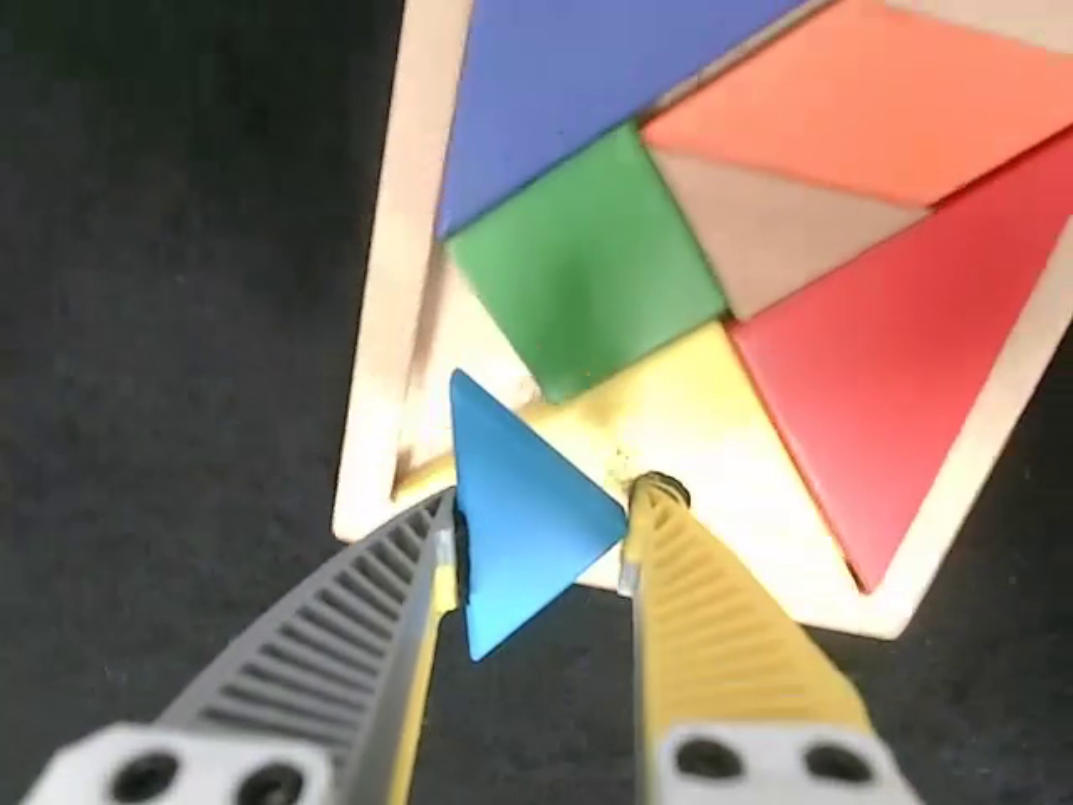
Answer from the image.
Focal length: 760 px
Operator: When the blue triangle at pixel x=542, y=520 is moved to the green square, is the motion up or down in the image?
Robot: up
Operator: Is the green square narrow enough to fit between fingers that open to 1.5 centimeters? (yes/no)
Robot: No
